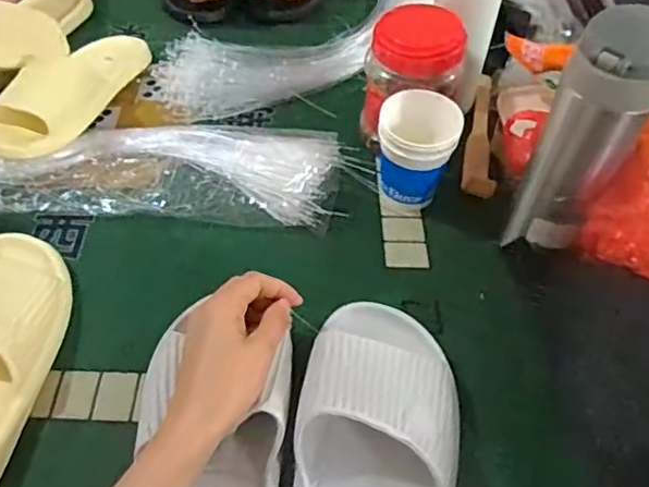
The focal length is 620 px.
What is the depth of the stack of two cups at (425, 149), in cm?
57.3
